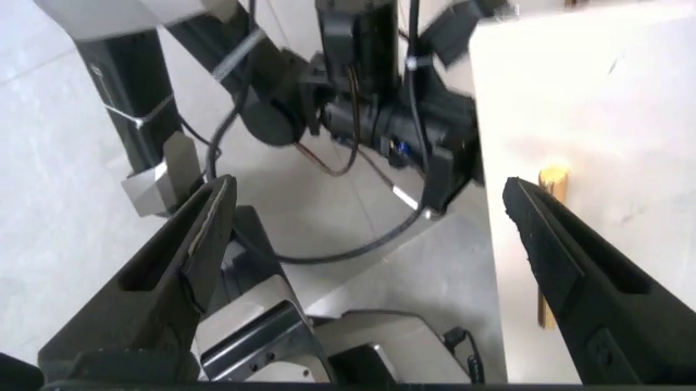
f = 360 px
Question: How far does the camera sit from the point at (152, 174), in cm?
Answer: Roughly 43.5 centimeters from the viewpoint.

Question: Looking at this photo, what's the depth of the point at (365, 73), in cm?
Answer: It's roughly 24.6 centimeters from the lens.

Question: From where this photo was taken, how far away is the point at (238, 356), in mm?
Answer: 469 millimeters or so.

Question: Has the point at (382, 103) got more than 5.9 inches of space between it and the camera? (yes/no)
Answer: Yes.

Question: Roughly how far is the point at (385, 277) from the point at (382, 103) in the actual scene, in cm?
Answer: About 85.1 centimeters.

